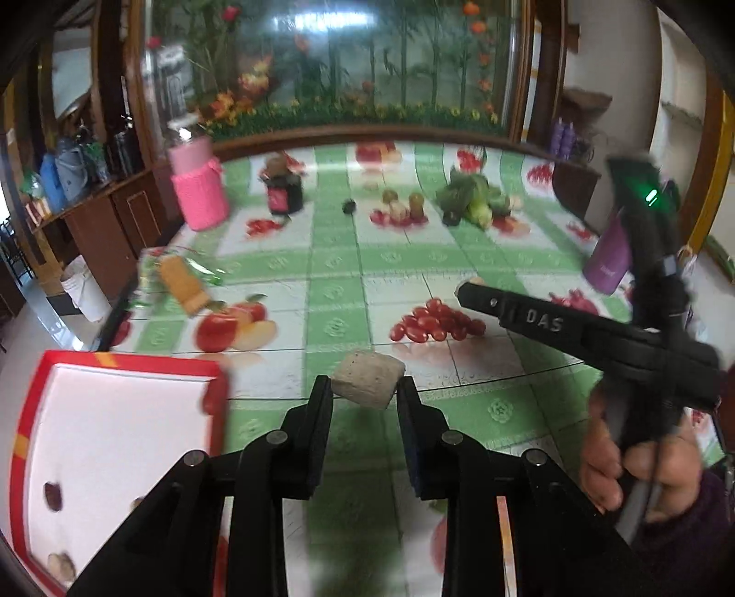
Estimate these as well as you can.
Please estimate how far the point at (391, 277) lies from the red-rimmed white tray seen at (138, 363). A rough figure will do.
11 in
I'd like the distance from the camera to the point at (236, 267). A rough figure will do.
13 in
How far is the red-rimmed white tray seen at (138, 363) from where the picture was taken? A rough figure will do.
7 in
Depth order question: does the point at (483, 116) come after the point at (391, 277) going away from the camera?
yes
Give the depth of the point at (461, 328) relative to the camera. A rough figure will do.
10 in
Of the point at (221, 442) and the point at (149, 330), which one is farther from the camera?
the point at (149, 330)
